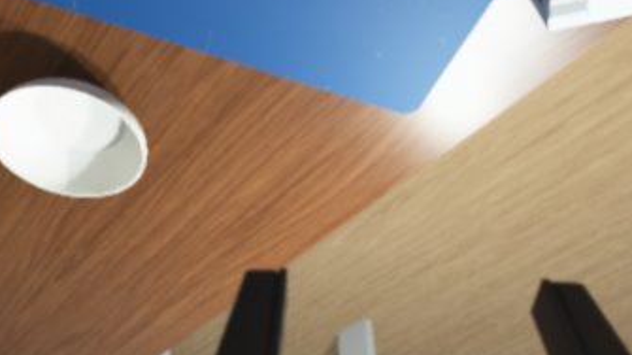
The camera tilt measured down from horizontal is 43 degrees.
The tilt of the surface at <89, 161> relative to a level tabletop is 43 degrees.
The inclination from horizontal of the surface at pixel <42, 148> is 45 degrees.
